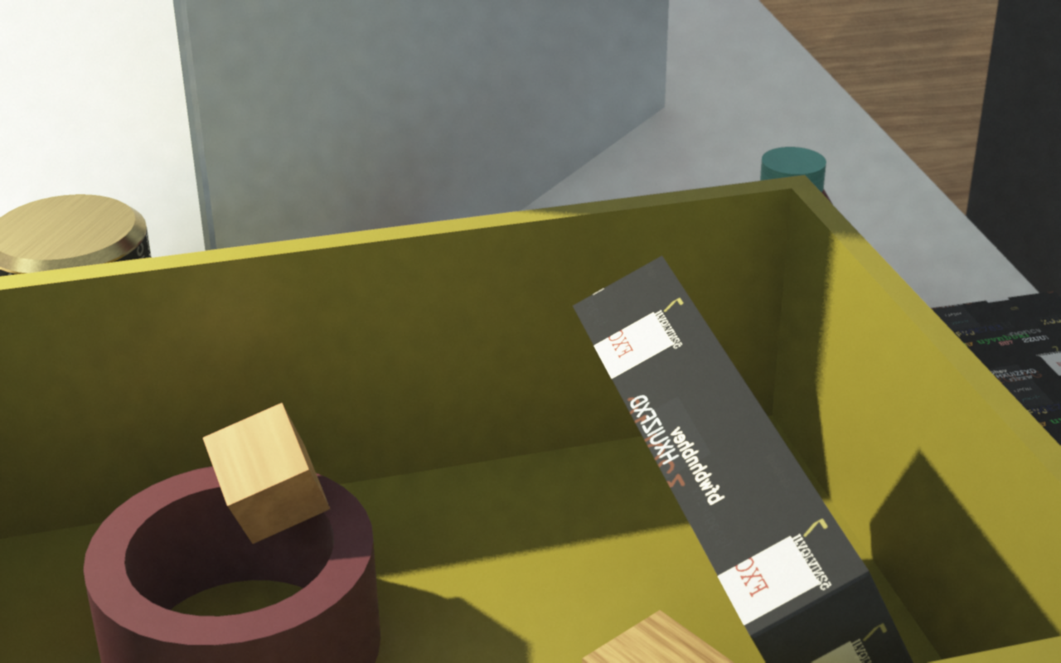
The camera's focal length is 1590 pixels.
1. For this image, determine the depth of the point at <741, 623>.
617 millimetres
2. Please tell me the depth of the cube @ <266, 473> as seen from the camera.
577 millimetres
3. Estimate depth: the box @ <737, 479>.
485 millimetres
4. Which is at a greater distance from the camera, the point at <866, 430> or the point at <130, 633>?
the point at <866, 430>
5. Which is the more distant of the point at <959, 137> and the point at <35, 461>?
the point at <959, 137>
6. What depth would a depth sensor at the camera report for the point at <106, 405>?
646 millimetres
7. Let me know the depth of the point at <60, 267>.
624 millimetres
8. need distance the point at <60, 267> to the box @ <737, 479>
292 millimetres
